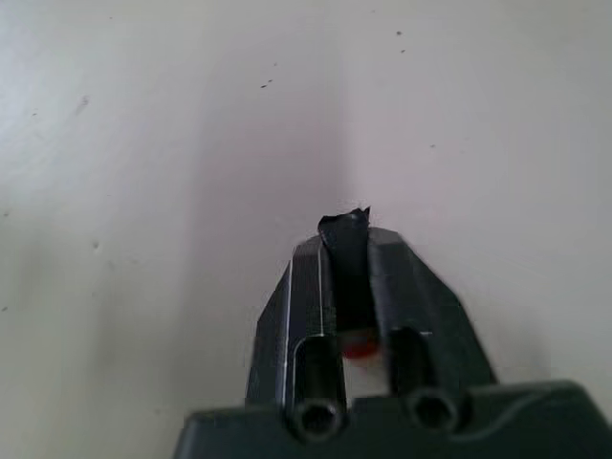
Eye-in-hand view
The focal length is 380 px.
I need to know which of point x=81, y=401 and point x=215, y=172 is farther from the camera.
point x=215, y=172
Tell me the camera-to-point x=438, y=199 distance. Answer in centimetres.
11.5 centimeters
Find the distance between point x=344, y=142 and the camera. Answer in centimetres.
12.2 centimeters
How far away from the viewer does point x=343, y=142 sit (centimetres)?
12.2 centimeters
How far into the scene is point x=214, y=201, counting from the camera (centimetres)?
11.7 centimeters
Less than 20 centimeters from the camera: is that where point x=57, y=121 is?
yes
